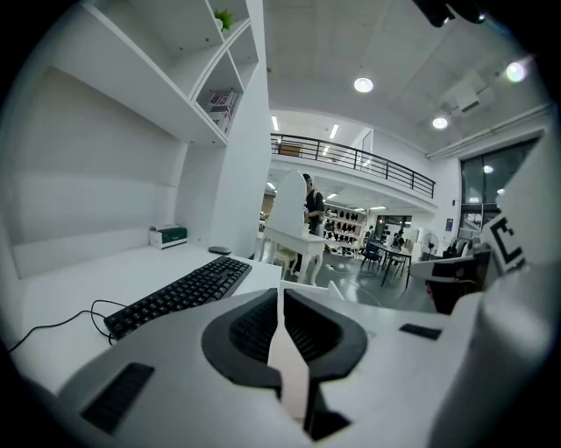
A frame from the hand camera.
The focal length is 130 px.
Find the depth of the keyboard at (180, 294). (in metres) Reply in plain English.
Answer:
Looking through the camera, the keyboard at (180, 294) is about 0.225 metres away.
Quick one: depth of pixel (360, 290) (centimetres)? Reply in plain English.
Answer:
The distance between the lens and pixel (360, 290) is 204.6 centimetres.
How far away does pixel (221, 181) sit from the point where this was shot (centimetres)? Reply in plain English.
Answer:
The depth of pixel (221, 181) is 58.1 centimetres.
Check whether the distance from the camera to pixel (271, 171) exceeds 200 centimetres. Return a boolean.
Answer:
True
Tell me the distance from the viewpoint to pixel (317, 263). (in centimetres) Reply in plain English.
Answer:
In this image, the depth of pixel (317, 263) is roughly 177.3 centimetres.
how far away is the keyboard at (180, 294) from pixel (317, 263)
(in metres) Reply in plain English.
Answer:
The distance of pixel (317, 263) from the keyboard at (180, 294) is about 1.767 metres.
